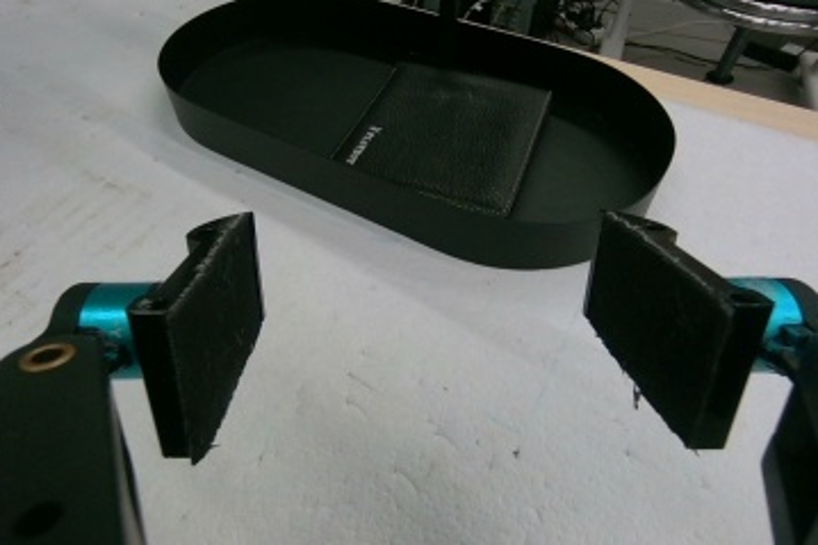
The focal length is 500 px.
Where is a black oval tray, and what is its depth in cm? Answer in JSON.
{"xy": [279, 64], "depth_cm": 33.5}
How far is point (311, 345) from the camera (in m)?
0.196
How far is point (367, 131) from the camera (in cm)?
26.6
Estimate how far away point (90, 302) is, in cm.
8.3
